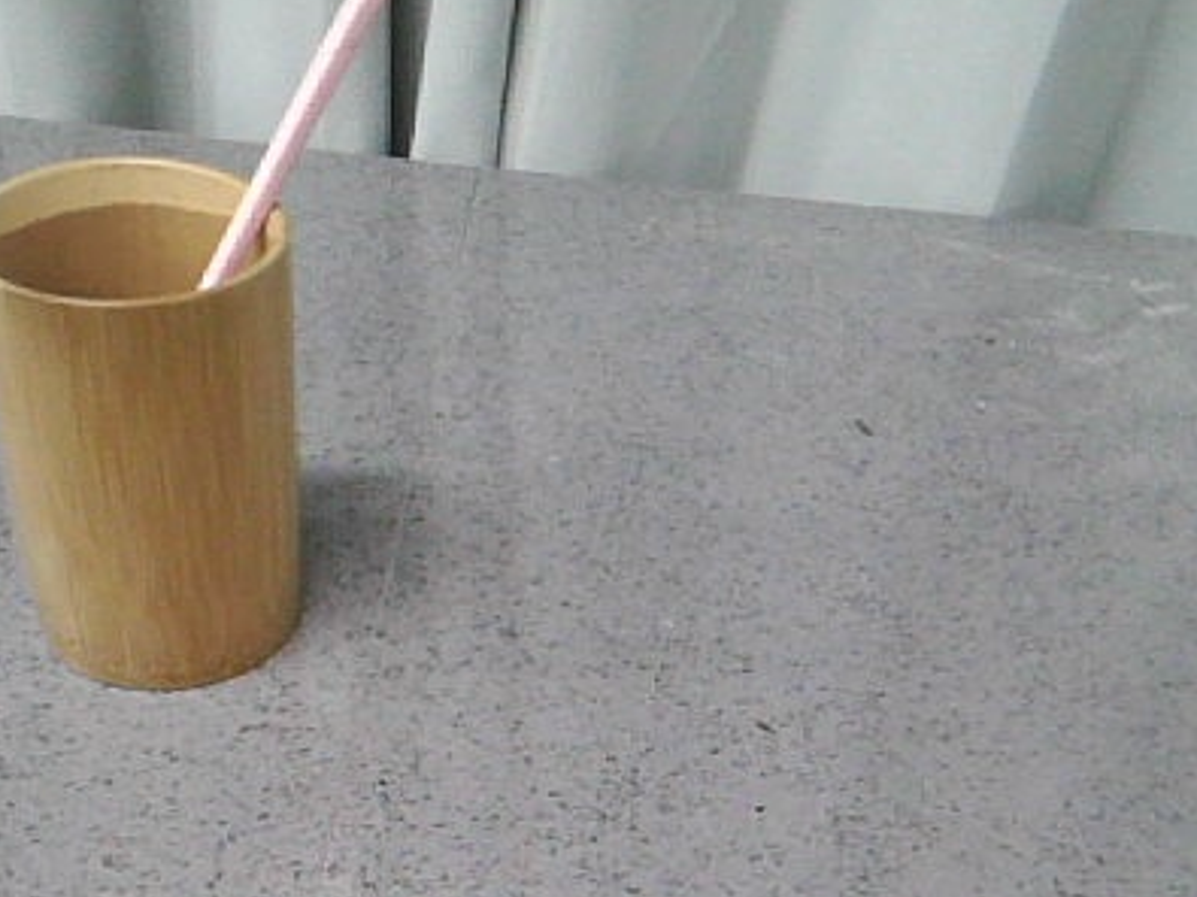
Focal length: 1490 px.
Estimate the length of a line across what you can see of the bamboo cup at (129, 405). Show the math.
Real span ≈ 14.6 cm
Opposite edges: (117, 158), (144, 687)
Apparent span = √((144 − 117)² + (687 − 158)²) = 530 px
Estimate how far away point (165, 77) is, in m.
0.729
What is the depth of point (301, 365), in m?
0.575
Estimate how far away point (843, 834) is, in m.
0.418
